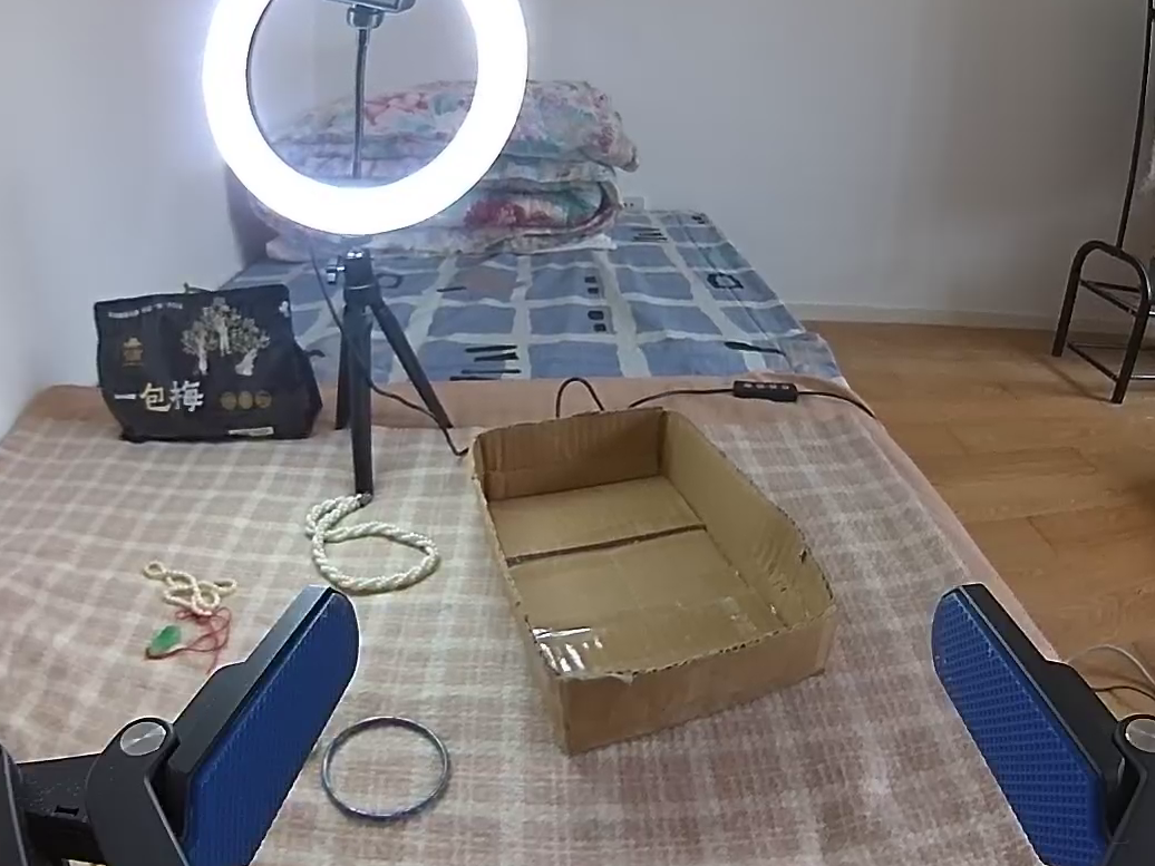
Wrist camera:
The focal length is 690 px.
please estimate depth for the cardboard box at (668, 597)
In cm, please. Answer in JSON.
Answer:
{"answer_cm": 44.0}
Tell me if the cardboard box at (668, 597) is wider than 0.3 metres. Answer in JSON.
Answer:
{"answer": false}
